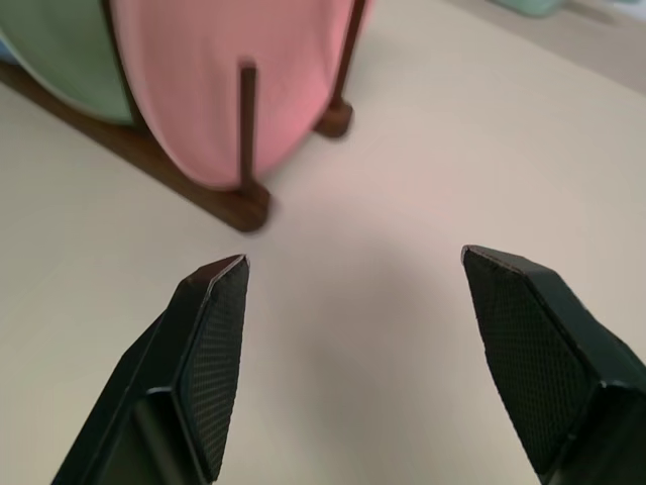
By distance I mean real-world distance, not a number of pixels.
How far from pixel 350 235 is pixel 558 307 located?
16.3cm

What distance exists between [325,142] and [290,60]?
6.7cm

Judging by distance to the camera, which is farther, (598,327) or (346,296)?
(346,296)

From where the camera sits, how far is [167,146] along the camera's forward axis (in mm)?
154

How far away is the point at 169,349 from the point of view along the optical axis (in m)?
0.06

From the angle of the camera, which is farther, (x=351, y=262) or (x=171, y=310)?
(x=351, y=262)

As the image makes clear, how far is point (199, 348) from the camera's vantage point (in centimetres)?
6.5

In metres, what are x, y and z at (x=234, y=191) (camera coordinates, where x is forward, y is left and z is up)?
(0.217, 0.045, 0.028)

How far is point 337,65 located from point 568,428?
23.8 centimetres

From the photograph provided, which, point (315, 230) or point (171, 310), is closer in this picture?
point (171, 310)

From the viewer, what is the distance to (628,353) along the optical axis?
0.199 ft

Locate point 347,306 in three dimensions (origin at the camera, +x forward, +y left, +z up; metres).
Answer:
(0.196, -0.015, -0.032)

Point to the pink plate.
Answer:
(232, 81)

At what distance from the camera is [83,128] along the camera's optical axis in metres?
0.23

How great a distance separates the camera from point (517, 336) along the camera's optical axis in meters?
0.07

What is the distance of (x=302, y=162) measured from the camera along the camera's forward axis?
25.9 centimetres

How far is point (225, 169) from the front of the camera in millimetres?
192

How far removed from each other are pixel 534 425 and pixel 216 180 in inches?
6.27
